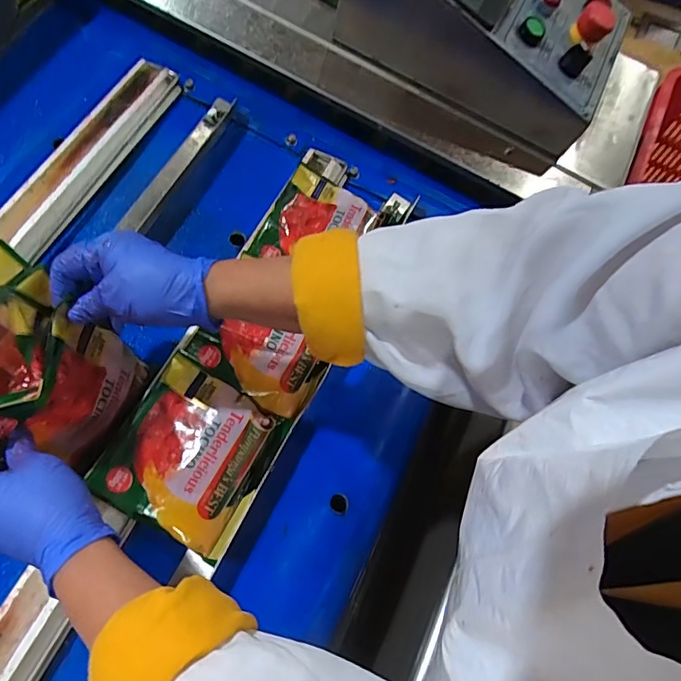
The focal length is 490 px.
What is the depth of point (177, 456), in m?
0.425
